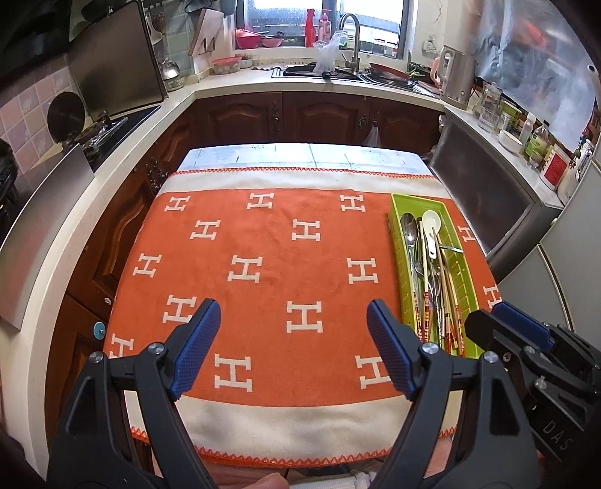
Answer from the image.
Prompt: What's the length of the vector from the point at [297, 214] to the point at [372, 186]?
[1] 10 cm
[2] 18 cm
Response: [2]

Prompt: Please tell me the depth of the point at [141, 264] as seen from the camera.
[1] 33 cm
[2] 15 cm
Response: [1]

Prompt: Okay, the point at [421, 401] versus the point at [297, 214]: which one's closer to the camera?
[1] the point at [421, 401]
[2] the point at [297, 214]
Response: [1]

Prompt: Camera-to-point at [372, 186] range?
[1] 27 cm
[2] 47 cm
[3] 16 cm
Response: [2]

Prompt: Is the point at [409, 305] located more distant from the camera compared to the point at [399, 100]?
[1] No
[2] Yes
Response: [1]

Prompt: Please tell me the depth of the point at [383, 150] as seen from the camera.
[1] 59 cm
[2] 36 cm
Response: [1]

